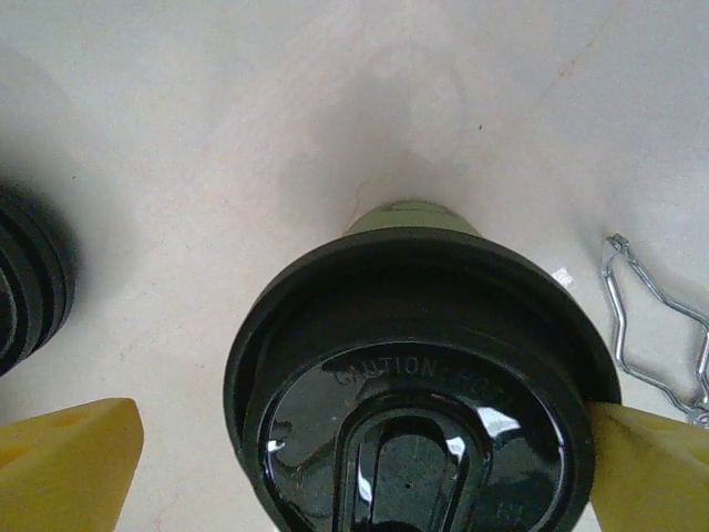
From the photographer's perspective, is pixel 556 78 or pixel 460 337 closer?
pixel 460 337

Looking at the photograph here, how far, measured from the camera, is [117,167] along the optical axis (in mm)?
192

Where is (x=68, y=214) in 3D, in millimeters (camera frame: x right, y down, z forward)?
(-132, -24, 201)

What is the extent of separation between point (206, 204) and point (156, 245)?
3.3cm

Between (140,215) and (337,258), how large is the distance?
0.480ft

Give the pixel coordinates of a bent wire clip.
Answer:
(654, 321)

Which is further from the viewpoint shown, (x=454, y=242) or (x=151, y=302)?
(x=151, y=302)

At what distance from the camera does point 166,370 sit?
0.227m

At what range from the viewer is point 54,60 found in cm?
17.8

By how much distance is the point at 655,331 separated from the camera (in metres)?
0.205

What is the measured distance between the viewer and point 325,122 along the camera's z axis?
0.596 feet

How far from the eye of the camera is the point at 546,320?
9.0cm

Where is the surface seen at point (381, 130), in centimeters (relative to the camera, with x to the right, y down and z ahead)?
(1.2, -5.7, 18.2)

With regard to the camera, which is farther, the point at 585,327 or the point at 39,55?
the point at 39,55

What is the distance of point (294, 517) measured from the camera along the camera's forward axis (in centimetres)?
9.2

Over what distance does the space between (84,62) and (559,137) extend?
199mm

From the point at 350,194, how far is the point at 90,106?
11.7 centimetres

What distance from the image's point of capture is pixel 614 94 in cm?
17.3
